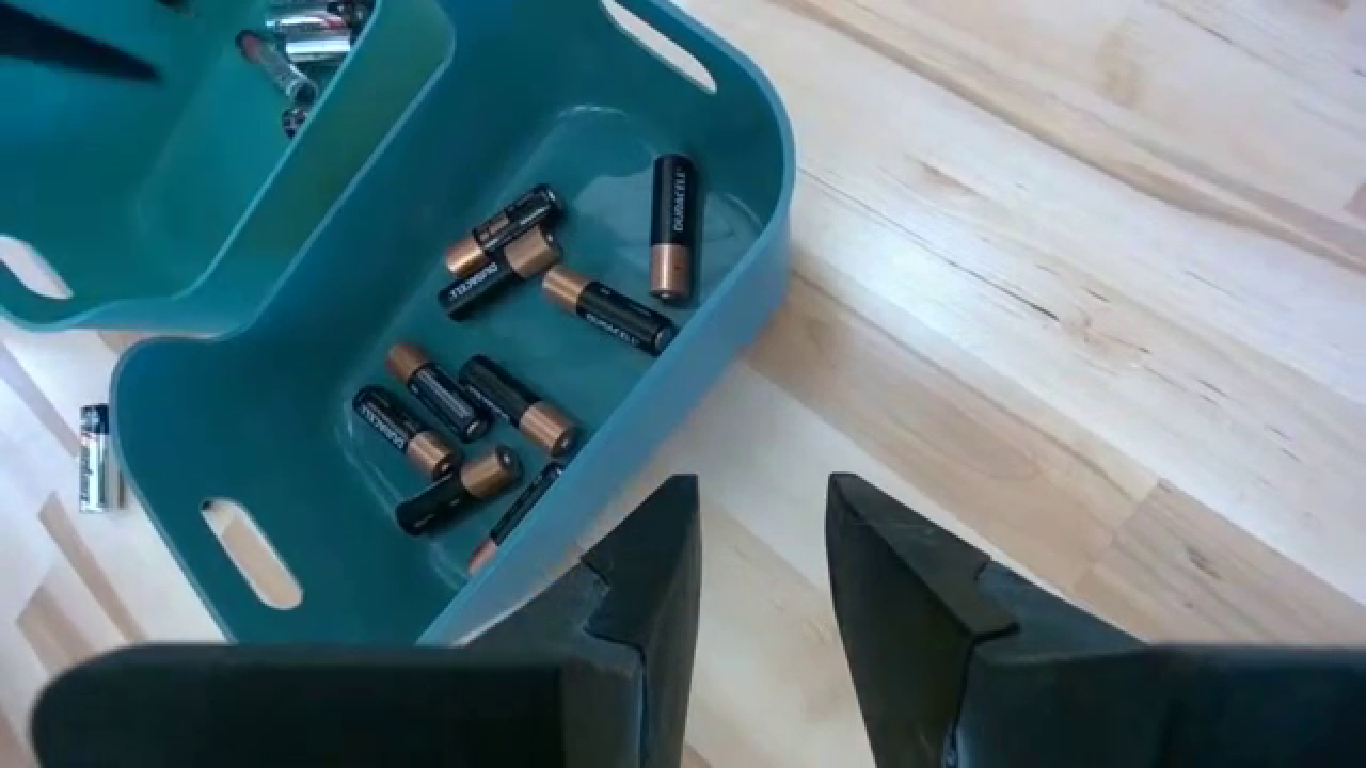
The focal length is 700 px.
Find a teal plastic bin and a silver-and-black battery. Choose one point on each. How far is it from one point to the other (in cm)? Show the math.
Teal plastic bin: pixel (558, 105), depth: about 26.4 cm
Silver-and-black battery: pixel (101, 481), depth: about 31.7 cm
Difference across the image: about 26.7 cm
Depth difference = 31.7 - 26.4 = 5.3 cm
Distance = sqrt(difference across the image^2 + depth difference^2) = sqrt(26.7^2 + 5.3^2) = 27.2 cm
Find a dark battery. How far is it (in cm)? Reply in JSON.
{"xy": [410, 436], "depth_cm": 25.9}
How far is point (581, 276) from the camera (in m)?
0.247
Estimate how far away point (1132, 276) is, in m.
0.204
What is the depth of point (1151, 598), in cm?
19.2
